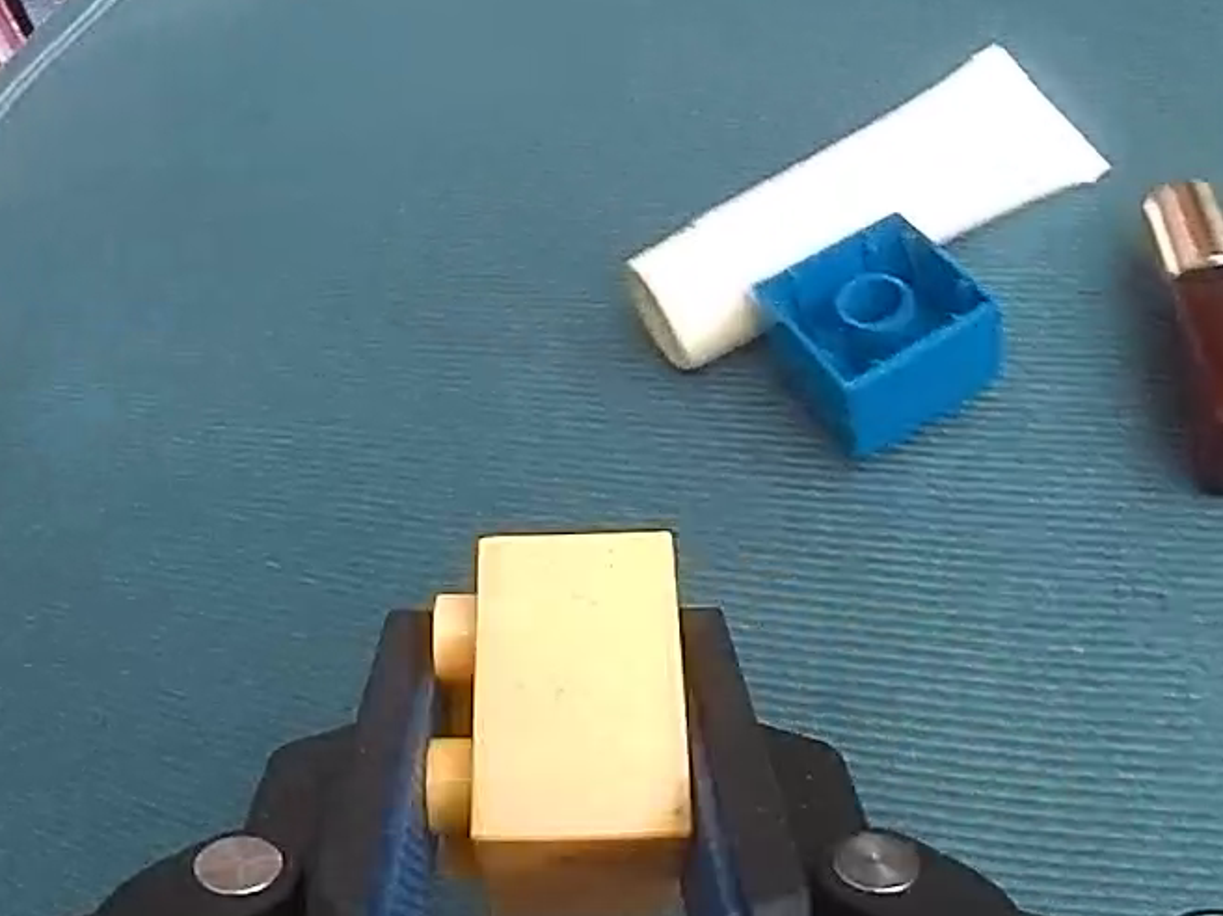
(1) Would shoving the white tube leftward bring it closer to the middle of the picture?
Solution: yes
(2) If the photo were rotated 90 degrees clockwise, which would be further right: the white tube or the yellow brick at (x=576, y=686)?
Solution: the white tube
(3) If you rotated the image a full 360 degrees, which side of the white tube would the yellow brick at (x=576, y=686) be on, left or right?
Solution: left
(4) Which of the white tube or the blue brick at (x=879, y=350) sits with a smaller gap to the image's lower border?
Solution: the blue brick
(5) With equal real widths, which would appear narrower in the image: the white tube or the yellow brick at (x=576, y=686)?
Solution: the white tube
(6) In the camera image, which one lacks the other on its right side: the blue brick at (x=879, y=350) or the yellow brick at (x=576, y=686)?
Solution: the blue brick
